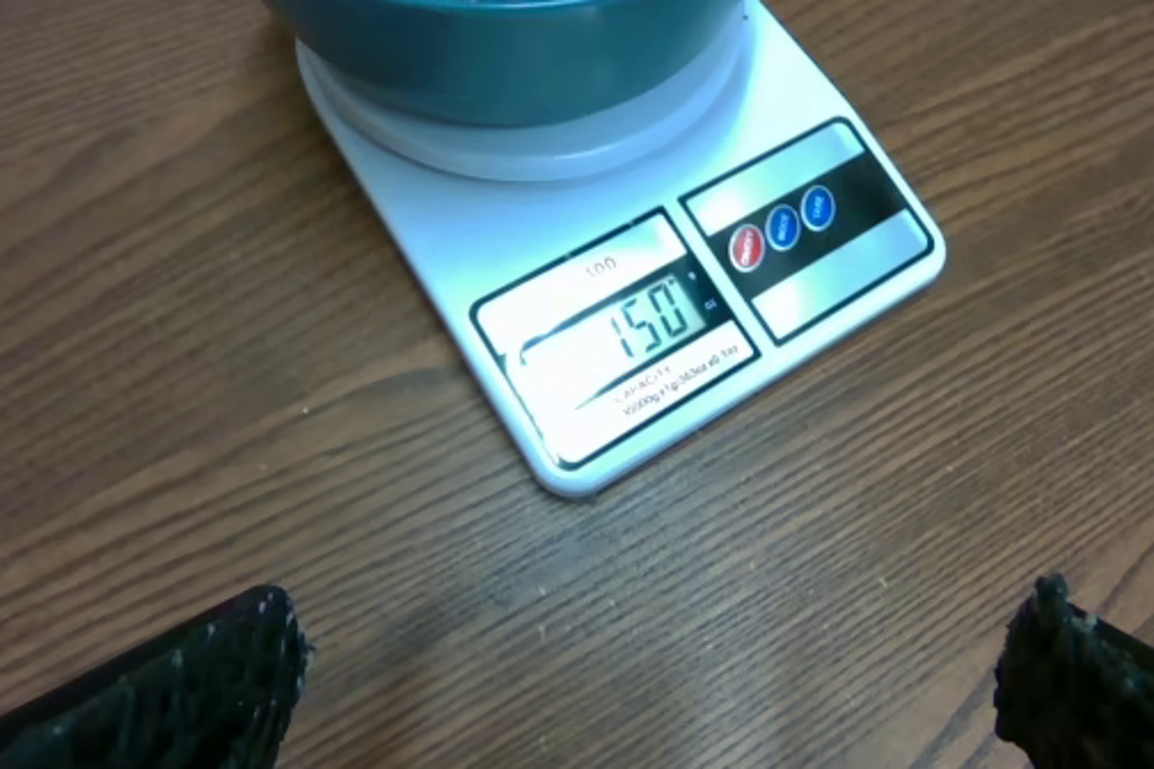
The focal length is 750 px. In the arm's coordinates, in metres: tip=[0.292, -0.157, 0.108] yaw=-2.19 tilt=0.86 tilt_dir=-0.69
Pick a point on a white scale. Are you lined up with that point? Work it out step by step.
White scale: at (655, 243)
Where the gripper would land if lowered straight down: (622, 656)
Gap right in the picture ~ 0.005 m
Gap up in the picture ~ 0.117 m
Picture right, in the arm's axes = (cos(yaw), sin(yaw)) = (cos(-2.19), sin(-2.19)) = (-0.580, -0.814)
Picture up, in the arm's axes = (-sin(yaw), cos(yaw)) = (0.814, -0.580)
Move = gap right * picture right + gap up * picture up = 0.005 * (-0.580, -0.814) + 0.117 * (0.814, -0.580) = (0.092, -0.072) m
New position = tip + move = (0.292, -0.157) + (0.092, -0.072) = (0.384, -0.229) m
Distance to move = sqrt(0.092**2 + (-0.072)**2) = 0.117 m
Lined up (within 0.02 m)? 0.117 >= 0.02, so no
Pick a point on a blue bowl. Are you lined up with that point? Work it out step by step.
Blue bowl: at (468, 60)
Where the gripper would land if lowered straight down: (622, 656)
Gap right in the picture ~ -0.043 m
Gap up in the picture ~ 0.120 m
Picture right, in the arm's axes = (cos(yaw), sin(yaw)) = (cos(-2.19), sin(-2.19)) = (-0.580, -0.814)
Picture up, in the arm's axes = (-sin(yaw), cos(yaw)) = (0.814, -0.580)
Move = gap right * picture right + gap up * picture up = -0.043 * (-0.580, -0.814) + 0.120 * (0.814, -0.580) = (0.123, -0.035) m
New position = tip + move = (0.292, -0.157) + (0.123, -0.035) = (0.415, -0.192) m
Distance to move = sqrt(0.123**2 + (-0.035)**2) = 0.128 m
Lined up (within 0.02 m)? 0.128 >= 0.02, so no
